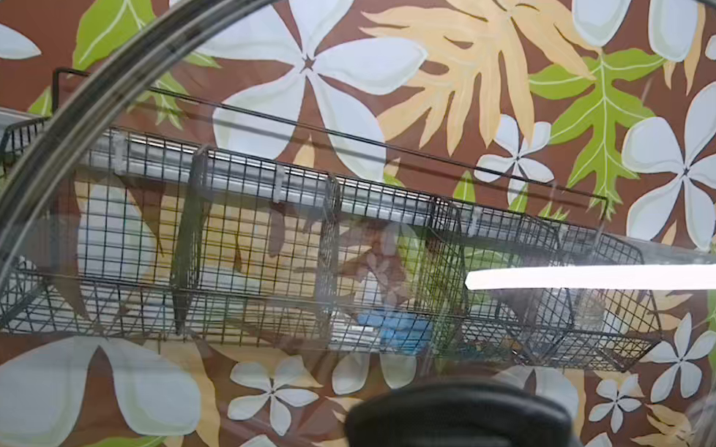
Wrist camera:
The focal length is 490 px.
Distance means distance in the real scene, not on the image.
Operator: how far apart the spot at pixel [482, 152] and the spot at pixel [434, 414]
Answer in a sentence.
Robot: It's about 20 inches.
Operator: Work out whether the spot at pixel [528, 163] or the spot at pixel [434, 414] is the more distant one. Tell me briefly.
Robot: The spot at pixel [528, 163].
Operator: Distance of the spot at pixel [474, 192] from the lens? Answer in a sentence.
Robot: Its depth is about 22 inches.
